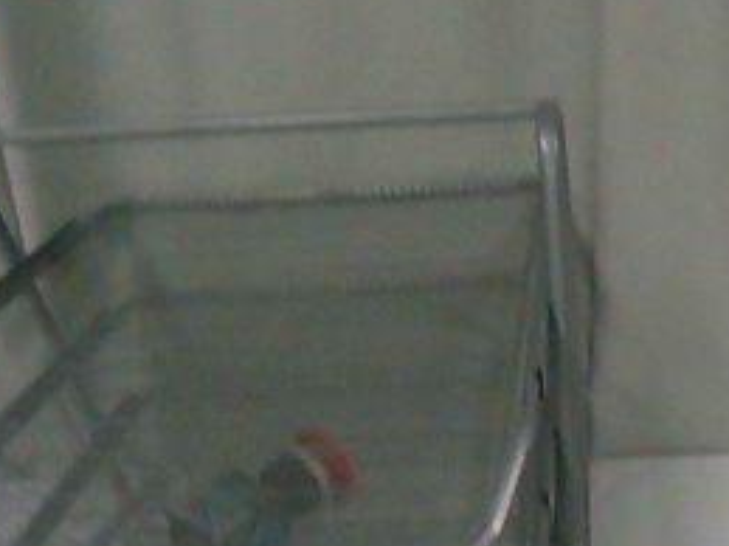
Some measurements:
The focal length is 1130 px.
How far off is point (184, 237) from whoever took this picture (cm)?
Answer:
64.9 centimeters
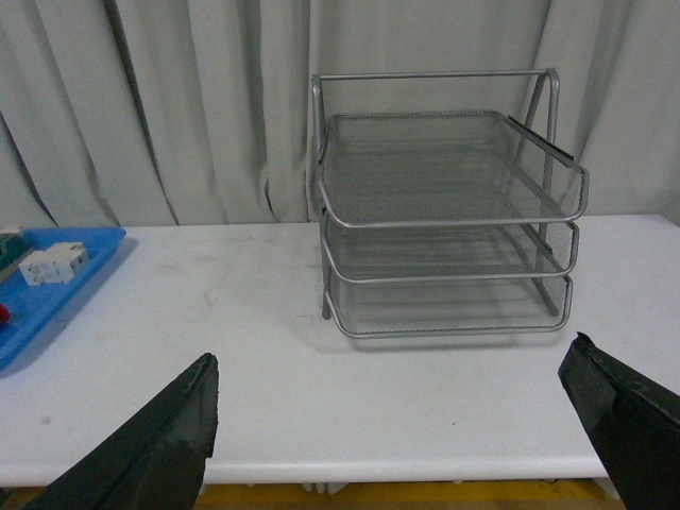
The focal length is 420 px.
How far off is point (142, 466) from whoever took this picture (cm)?
Answer:
6.8 centimeters
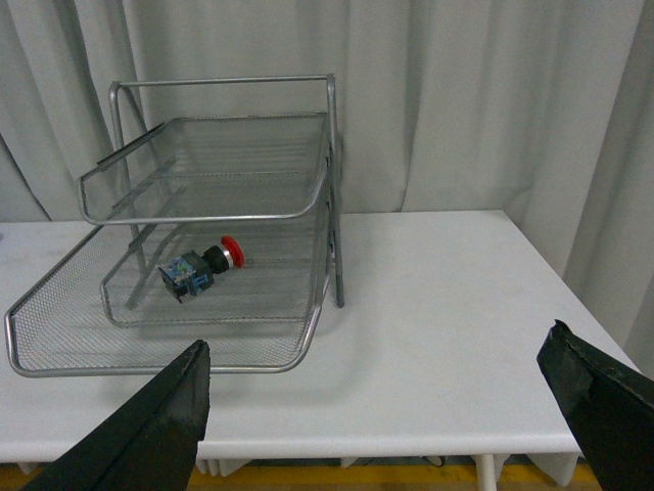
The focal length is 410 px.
How far off is point (478, 326) from whoever took this picture (cm)?
Answer:
49.3 centimeters
